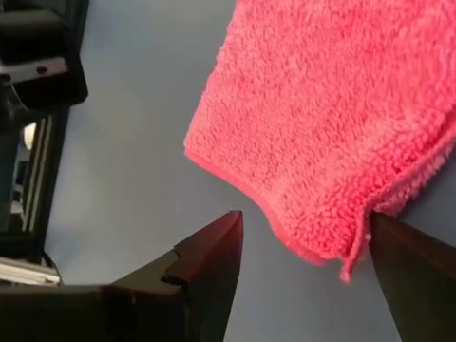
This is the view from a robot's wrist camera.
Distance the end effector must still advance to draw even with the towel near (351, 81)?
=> 3 cm
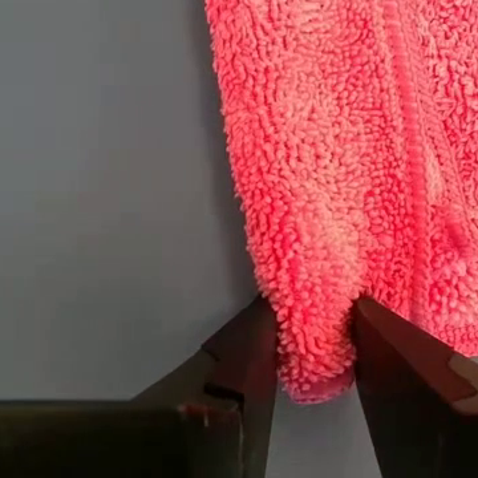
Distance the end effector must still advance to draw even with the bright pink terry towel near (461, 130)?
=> 3 cm
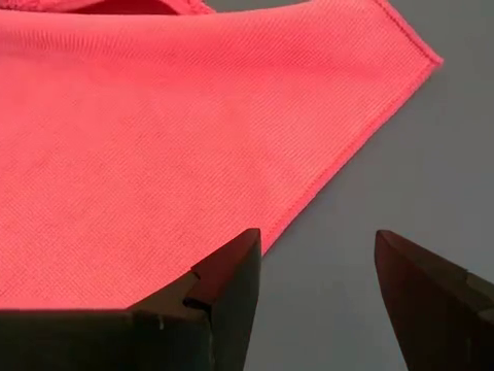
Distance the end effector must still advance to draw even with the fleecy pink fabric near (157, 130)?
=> 9 cm
